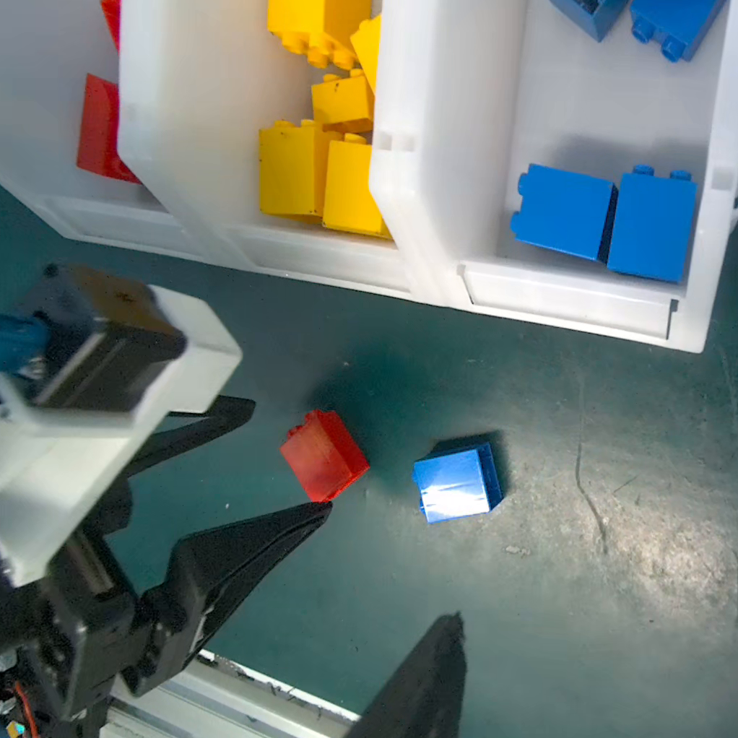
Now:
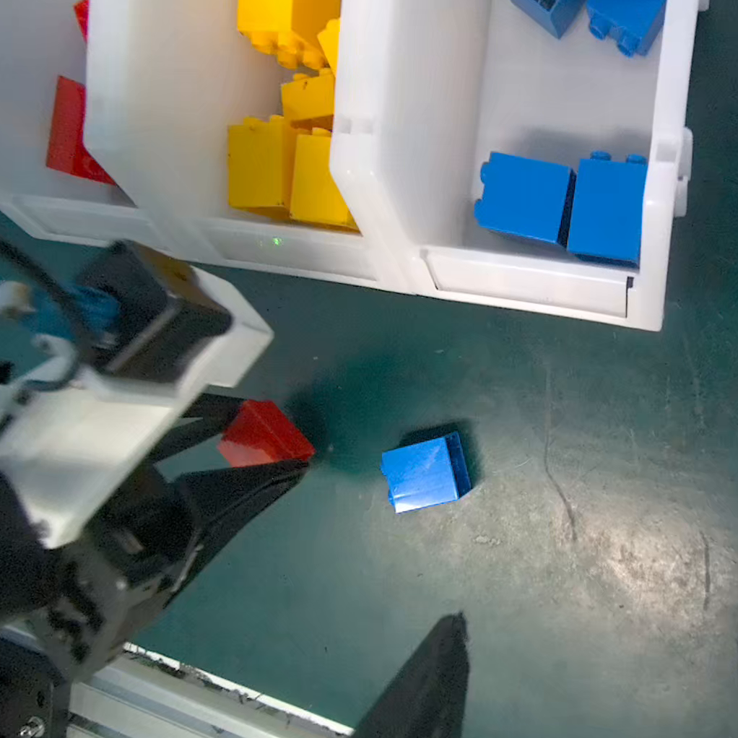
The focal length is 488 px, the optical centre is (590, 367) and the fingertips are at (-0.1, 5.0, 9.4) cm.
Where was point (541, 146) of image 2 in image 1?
[581, 155]
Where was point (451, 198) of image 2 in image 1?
[487, 210]
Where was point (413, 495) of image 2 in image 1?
[444, 504]
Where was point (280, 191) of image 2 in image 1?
[313, 199]
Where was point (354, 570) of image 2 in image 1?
[384, 574]
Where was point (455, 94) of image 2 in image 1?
[492, 101]
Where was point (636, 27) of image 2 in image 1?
[682, 32]
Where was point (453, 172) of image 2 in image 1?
[489, 182]
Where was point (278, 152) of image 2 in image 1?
[310, 158]
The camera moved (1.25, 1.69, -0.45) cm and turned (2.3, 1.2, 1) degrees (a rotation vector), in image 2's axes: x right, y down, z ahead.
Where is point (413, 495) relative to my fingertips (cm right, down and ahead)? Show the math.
In image 1: (444, 504)
Lens distortion: small
Corrected for the turn = (444, 504) rotated by (-2.3, -1.2, -1) degrees = (434, 529)
Disparity in y = 529 − 495 = 34 px
Pixels from centre = 529 − 367 = 162 px
Depth = (focal length × move down − pixels from centre × move ahead) / disparity = (488 × 1.69 − 162 × (-0.45)) / 34 = (824.72 − (-72.9)) / 34 = 897.62 / 34 = 26.4 cm
Right of the camera ≈ -9.6 cm
Down from the camera ≈ 6.5 cm
Offset = (right, down, depth) − fingertips = (-9.6, 6.5, 26.4) − (-0.1, 5.0, 9.4) = (-9.5, 1.5, 17.0) cm
Would closing now pinch that exact spot? no
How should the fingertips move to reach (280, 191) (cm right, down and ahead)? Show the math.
In image 1: (313, 199)
Lens distortion: small
Corrected for the turn = (313, 199) rotated by (-2.3, -1.2, -1) degrees = (300, 224)
Disparity in y = 224 − 191 = 33 px
Pixels from centre = 224 − 367 = -143 px
Depth = (focal length × move down − pixels from centre × move ahead) / disparity = (488 × 1.69 − (-143) × (-0.45)) / 33 = (824.72 − 64.35) / 33 = 760.37 / 33 = 23.0 cm
Right of the camera ≈ -14.6 cm
Down from the camera ≈ -7.8 cm
Offset = (right, down, depth) − fingertips = (-14.6, -7.8, 23.0) − (-0.1, 5.0, 9.4) = (-14.5, -12.8, 13.6) cm
Would closing now pinch that exact spot? no
